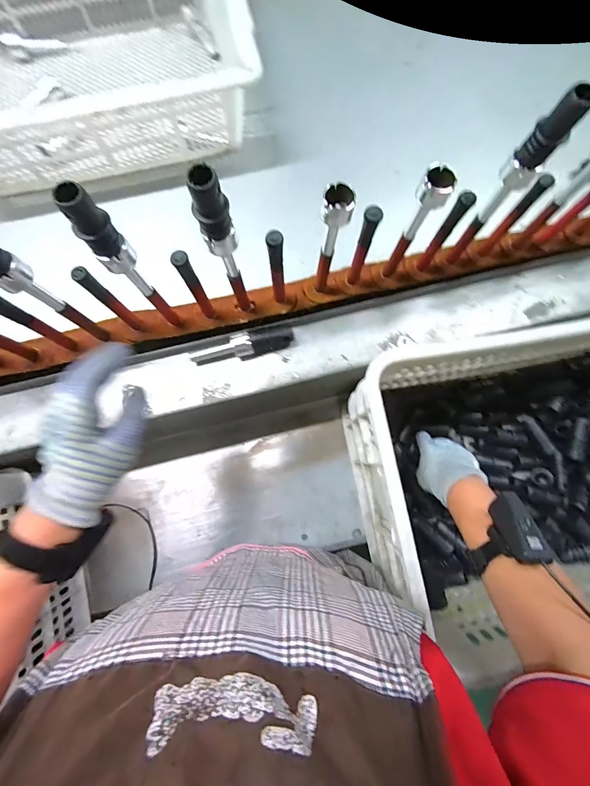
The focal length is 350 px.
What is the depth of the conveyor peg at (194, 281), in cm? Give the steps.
Edge pixels: (175, 250), (209, 319)
Physical size ≈ 9.5 cm
Apparent size = sqrt((209 - 175)^2 + (319 - 250)^2) = 77 px
Depth = focal length * physical size / apparent size = 350 * 9.5 / 77 = 43.2 cm
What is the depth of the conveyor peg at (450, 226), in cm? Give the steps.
Edge pixels: (472, 191), (417, 268)
Physical size ≈ 12.2 cm
Apparent size = sqrt((472 - 417)^2 + (268 - 191)^2) = 95 px
Depth = focal length * physical size / apparent size = 350 * 12.2 / 95 = 44.9 cm
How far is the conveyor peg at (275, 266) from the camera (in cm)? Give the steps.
Edge pixels: (273, 229), (277, 302)
Physical size ≈ 9.0 cm
Apparent size = sqrt((277 - 273)^2 + (302 - 229)^2) = 73 px
Depth = focal length * physical size / apparent size = 350 * 9.0 / 73 = 43.2 cm
